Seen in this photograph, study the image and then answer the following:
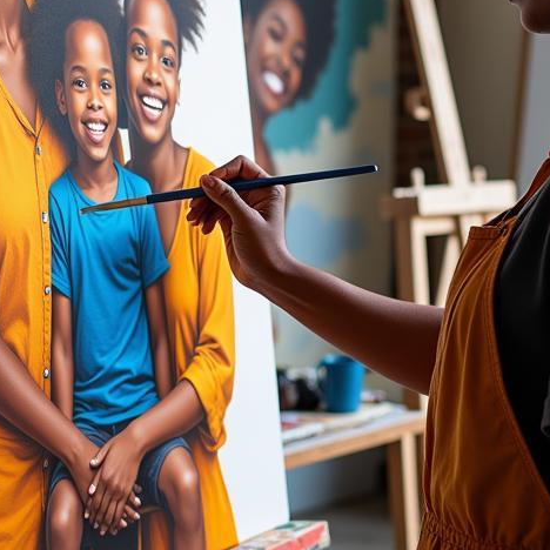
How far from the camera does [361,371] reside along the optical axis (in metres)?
3.23

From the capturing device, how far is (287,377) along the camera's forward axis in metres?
3.37

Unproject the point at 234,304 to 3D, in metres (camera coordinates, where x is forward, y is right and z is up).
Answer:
(1.97, -0.05, -0.04)

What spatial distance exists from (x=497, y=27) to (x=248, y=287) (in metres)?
3.46

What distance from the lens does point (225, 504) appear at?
1.91 m

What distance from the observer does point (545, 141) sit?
466cm

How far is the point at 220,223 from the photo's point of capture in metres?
1.76

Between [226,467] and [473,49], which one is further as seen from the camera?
[473,49]

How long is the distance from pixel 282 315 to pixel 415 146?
103cm

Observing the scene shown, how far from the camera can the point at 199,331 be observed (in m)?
1.90

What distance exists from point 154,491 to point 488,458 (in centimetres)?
69

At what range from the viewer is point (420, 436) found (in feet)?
11.6

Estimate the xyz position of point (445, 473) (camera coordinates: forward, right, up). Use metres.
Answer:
(1.26, 0.15, -0.17)

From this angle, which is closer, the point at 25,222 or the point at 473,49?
the point at 25,222

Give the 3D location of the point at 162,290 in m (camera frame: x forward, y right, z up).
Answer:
(1.83, -0.14, -0.02)

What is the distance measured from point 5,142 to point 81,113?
0.14 meters

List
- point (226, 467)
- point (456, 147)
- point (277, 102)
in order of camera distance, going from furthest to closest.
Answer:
1. point (277, 102)
2. point (456, 147)
3. point (226, 467)

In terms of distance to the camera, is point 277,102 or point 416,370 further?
point 277,102

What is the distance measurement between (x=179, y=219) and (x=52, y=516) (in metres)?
0.42

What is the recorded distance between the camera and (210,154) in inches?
76.0

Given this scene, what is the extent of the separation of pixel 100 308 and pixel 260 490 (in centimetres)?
40

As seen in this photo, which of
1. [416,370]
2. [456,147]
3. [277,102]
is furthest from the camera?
[277,102]

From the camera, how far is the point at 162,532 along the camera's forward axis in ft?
5.91
